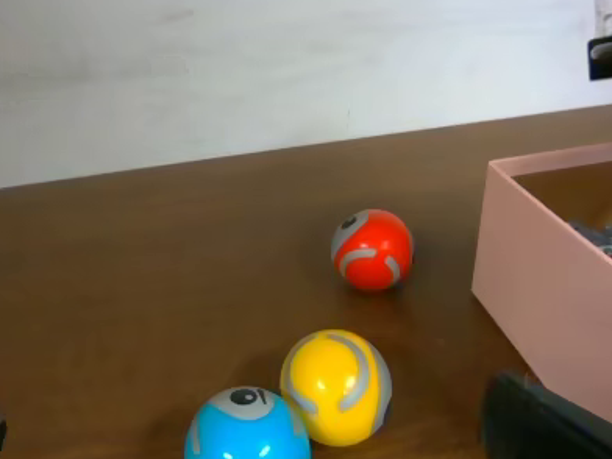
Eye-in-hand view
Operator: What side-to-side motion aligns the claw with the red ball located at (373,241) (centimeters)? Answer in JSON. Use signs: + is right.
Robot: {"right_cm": 8.8}
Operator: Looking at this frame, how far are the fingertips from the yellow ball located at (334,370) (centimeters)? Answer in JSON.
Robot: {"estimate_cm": 16.4}
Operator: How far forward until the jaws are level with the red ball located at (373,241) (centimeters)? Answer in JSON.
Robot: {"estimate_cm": 23.6}
